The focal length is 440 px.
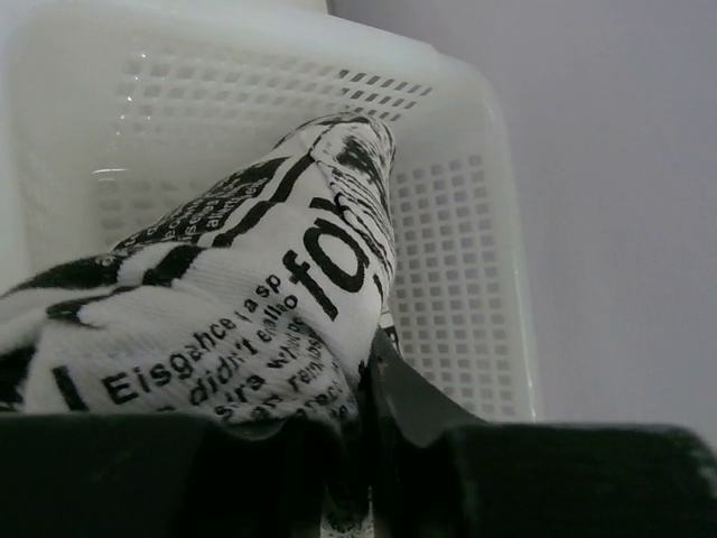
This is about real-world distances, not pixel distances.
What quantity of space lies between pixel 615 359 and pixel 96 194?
0.308 m

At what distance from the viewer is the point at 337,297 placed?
109 millimetres

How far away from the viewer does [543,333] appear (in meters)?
0.298

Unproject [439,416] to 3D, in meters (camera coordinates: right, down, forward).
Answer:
(0.014, 0.024, 0.074)

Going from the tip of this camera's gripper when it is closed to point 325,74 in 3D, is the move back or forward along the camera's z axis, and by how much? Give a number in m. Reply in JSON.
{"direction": "forward", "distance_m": 0.059}

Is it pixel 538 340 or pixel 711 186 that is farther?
pixel 538 340

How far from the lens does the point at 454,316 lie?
30.6cm

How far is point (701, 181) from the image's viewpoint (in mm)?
218

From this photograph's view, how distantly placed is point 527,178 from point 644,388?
0.480 ft

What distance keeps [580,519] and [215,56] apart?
0.192m

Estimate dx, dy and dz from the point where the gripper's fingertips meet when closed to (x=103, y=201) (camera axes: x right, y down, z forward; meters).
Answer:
(-0.124, -0.056, 0.069)

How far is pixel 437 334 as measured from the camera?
0.315m

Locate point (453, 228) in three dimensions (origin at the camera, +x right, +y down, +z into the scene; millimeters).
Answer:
(64, -30, 298)

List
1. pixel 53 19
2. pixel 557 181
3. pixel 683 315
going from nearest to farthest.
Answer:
pixel 53 19 → pixel 683 315 → pixel 557 181

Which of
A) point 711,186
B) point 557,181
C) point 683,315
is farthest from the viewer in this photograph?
point 557,181

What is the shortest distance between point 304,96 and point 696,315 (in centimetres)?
23.6

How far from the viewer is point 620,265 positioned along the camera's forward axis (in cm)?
25.6

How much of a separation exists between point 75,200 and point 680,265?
309mm

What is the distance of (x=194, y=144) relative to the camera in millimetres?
228

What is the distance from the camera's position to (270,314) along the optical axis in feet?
0.319

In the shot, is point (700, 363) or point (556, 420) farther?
point (556, 420)

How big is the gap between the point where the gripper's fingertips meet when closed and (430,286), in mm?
174

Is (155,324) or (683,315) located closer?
(155,324)

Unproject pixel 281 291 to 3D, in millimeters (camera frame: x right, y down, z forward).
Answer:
(-17, 4, 99)

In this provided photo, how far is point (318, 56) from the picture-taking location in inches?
7.68

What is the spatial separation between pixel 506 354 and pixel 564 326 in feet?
0.140

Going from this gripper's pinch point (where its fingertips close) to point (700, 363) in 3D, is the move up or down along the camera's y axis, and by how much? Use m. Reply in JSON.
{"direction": "down", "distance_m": 0.029}
